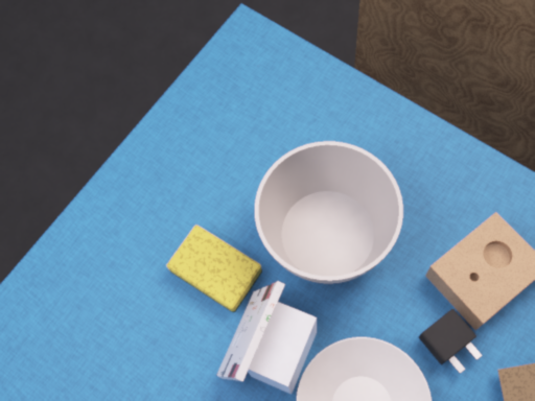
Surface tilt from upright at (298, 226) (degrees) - 90 degrees
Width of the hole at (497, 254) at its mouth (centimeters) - 2.9 centimetres
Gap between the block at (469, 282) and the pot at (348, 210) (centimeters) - 4.8 centimetres
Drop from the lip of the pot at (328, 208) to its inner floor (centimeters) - 8.1 centimetres
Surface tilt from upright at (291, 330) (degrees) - 90 degrees
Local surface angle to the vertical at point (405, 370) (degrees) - 48 degrees
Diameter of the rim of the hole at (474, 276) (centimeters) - 1.0 centimetres
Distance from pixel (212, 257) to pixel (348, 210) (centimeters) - 15.8 centimetres
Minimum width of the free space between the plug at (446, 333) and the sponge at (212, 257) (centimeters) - 17.7 centimetres
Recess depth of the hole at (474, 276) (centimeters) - 1.1 centimetres
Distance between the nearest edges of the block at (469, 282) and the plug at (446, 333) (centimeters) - 0.8 centimetres
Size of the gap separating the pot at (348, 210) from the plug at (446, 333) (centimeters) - 8.1 centimetres
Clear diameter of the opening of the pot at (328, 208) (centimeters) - 13.8 centimetres
